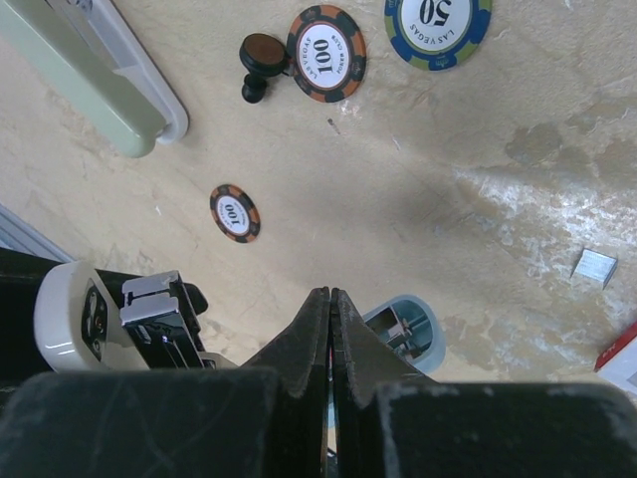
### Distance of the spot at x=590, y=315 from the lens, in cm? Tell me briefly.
Estimated at 17.6 centimetres.

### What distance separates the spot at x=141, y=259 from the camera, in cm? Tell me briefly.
Somewhere near 38.1 centimetres.

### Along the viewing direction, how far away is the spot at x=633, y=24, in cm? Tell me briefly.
Close to 12.7 centimetres.

